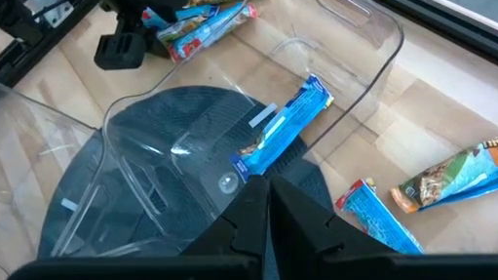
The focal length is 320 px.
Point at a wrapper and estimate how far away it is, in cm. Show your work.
Location: (494, 163)
Edge pixels: (467, 148), (482, 195)
Apparent span = √((482 - 467)² + (195 - 148)²) = 49 px
Actual span ≈ 4.2 cm
Depth = focal length · actual span / apparent span = 320 · 4.2 / 49 = 27.4 cm
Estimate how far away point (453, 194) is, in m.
0.27
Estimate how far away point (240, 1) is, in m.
0.44
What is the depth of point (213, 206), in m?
0.35
